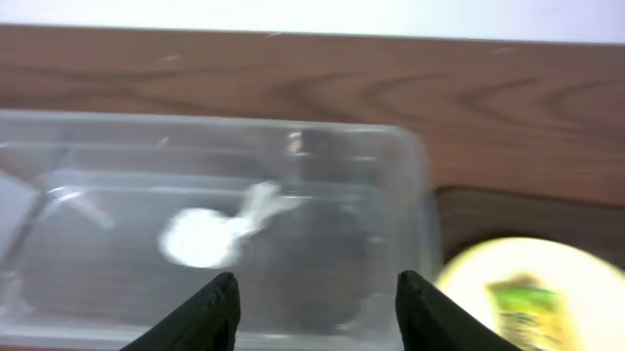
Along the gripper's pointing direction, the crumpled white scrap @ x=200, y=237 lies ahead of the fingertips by 13.6 centimeters.
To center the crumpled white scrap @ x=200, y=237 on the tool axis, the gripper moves 9.2 centimeters left and 8.5 centimeters down.
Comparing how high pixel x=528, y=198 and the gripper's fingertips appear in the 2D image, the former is higher.
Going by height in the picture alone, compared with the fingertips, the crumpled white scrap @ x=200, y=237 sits higher.
